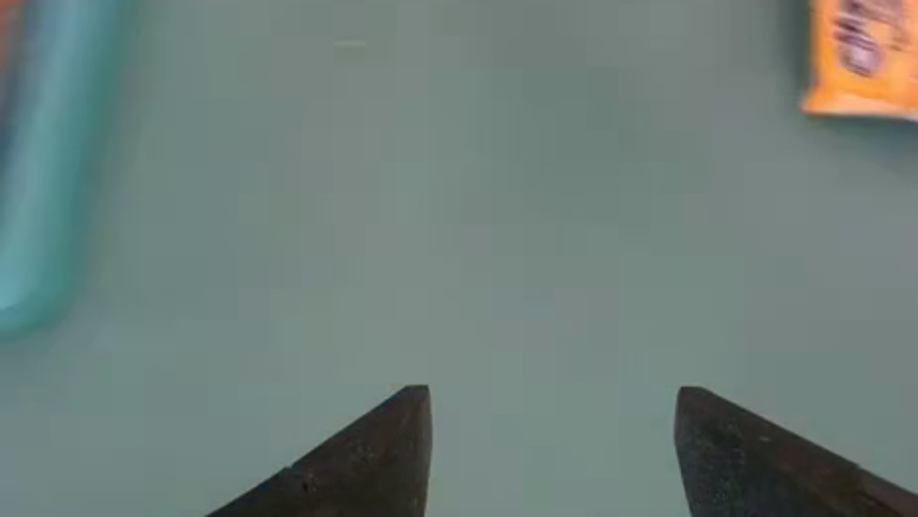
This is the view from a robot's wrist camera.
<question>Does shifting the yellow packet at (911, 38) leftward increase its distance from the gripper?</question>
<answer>No.</answer>
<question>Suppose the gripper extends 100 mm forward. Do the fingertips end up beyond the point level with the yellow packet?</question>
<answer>No.</answer>
